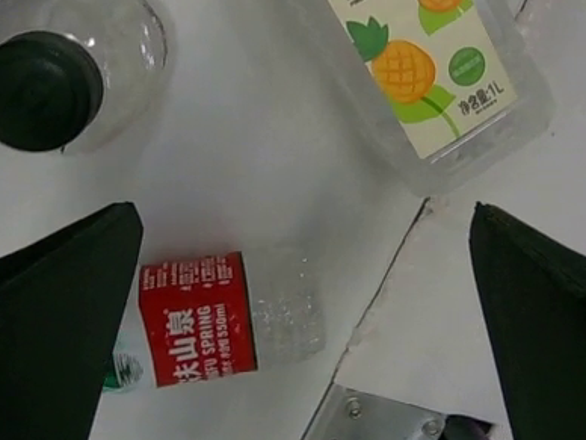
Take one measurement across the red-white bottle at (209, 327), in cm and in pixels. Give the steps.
True span ≈ 6.0 cm
Edge pixels: (198, 257), (217, 377)
Apparent span = √((217 - 198)² + (377 - 257)²) = 121 px
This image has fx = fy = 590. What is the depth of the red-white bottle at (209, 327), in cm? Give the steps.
Distance from the camera = focal length × true span / apparent span = 590 × 6.0 / 121 = 29.3 cm
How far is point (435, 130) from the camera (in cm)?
25.9
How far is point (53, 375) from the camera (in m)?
0.104
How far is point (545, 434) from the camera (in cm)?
9.8
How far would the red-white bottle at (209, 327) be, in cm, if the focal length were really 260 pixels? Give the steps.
Distance from the camera = focal length × true span / apparent span = 260 × 6.0 / 121 = 12.9 cm
